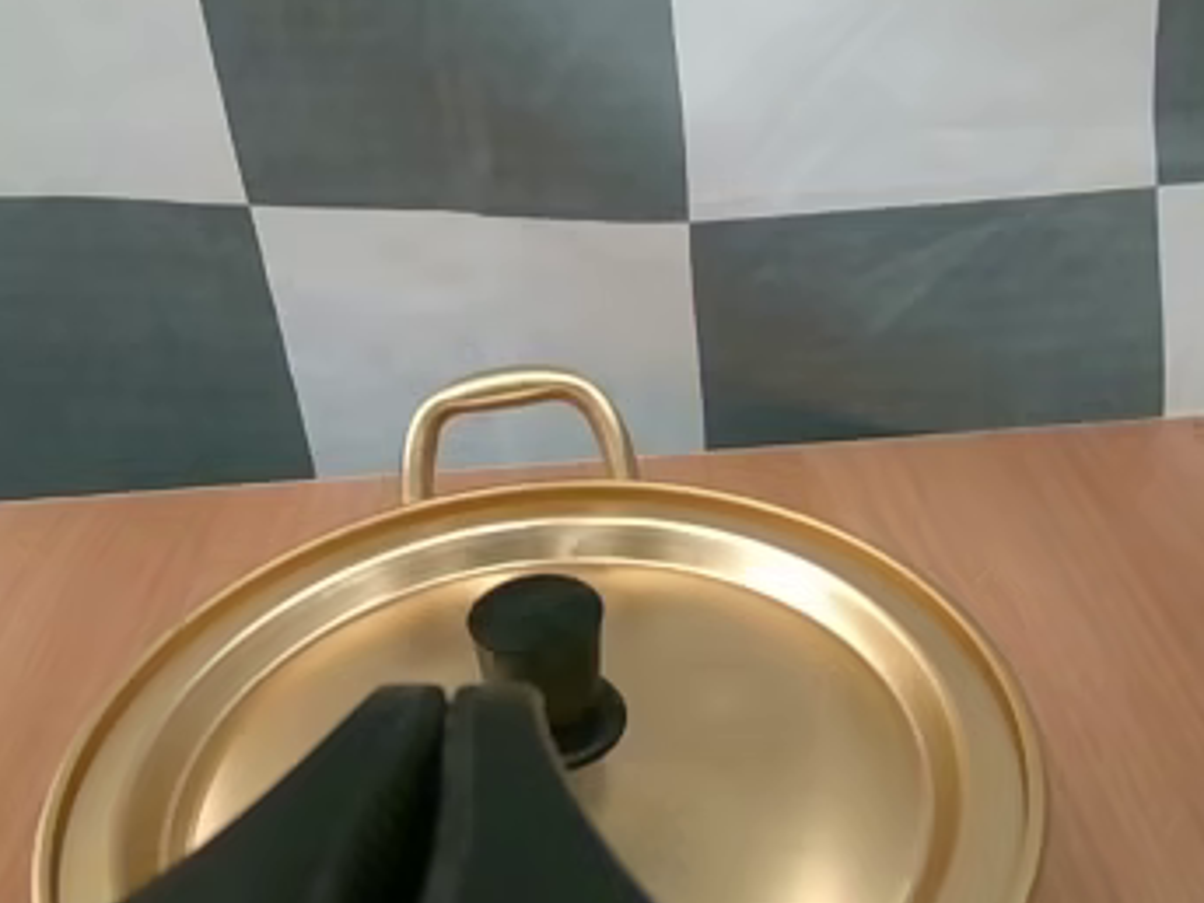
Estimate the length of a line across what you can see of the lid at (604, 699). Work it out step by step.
Real size ≈ 16.9 cm
Opposite edges: (170, 636), (1042, 764)
Size in pixels = √((1042 - 170)² + (764 - 636)²) = 881 px
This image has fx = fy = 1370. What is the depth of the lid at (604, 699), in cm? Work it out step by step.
Distance from the camera = focal length · real size / size in pixels = 1370 · 16.9 / 881 = 26.3 cm
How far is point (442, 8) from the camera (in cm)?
43.5
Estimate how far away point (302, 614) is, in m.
0.29
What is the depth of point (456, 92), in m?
0.45
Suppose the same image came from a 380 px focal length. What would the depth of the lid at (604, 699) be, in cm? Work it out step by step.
Distance from the camera = focal length · real size / size in pixels = 380 · 16.9 / 881 = 7.3 cm
